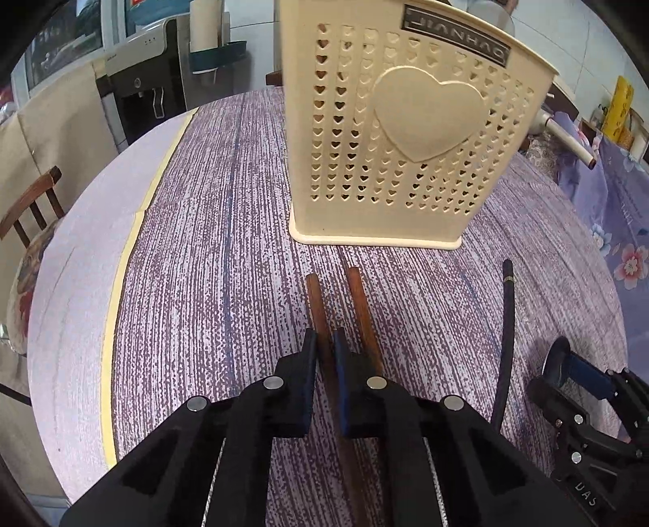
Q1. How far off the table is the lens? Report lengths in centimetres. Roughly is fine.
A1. 13

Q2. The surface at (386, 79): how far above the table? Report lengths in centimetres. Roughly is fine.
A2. 11

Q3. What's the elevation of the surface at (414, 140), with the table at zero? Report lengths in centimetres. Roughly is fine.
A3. 8

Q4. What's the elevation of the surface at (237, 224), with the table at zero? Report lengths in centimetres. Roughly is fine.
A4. 0

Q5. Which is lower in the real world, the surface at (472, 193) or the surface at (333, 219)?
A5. surface at (333, 219)

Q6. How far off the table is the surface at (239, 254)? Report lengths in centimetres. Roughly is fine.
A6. 0

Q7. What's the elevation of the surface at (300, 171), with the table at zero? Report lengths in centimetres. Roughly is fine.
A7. 6

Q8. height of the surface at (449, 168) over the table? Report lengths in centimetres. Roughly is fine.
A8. 7

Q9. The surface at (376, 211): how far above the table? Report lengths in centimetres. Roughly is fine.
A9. 3

